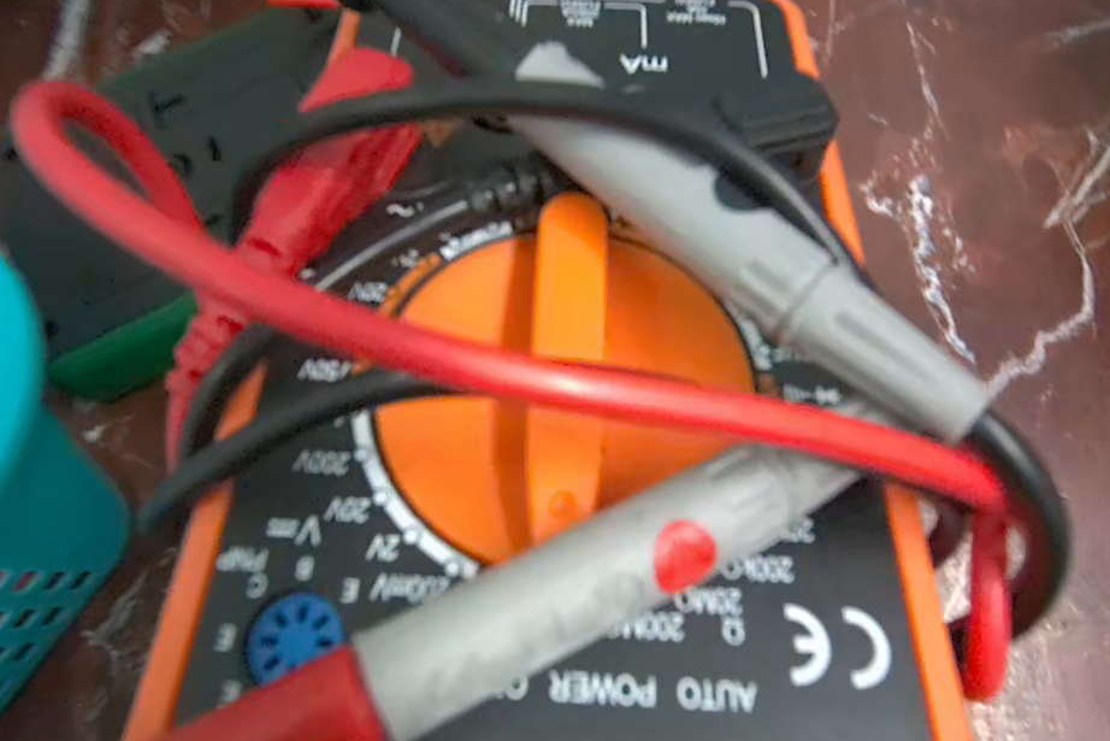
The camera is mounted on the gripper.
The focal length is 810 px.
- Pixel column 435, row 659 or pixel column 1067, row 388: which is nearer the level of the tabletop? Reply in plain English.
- It's pixel column 1067, row 388.
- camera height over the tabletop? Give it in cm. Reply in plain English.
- It's 22.7cm up.
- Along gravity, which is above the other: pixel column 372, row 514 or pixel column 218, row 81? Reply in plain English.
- Pixel column 372, row 514 is higher.
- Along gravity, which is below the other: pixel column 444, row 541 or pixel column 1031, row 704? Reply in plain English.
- It's pixel column 1031, row 704.
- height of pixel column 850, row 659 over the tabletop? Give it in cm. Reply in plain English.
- Its height is 14.6cm.
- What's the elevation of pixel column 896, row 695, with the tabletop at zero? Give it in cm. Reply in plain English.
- It's 14.6cm up.
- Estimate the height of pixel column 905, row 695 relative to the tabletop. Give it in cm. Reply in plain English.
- It's 14.6cm up.
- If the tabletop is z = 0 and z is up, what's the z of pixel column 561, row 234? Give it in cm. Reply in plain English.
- It's 14.4cm up.
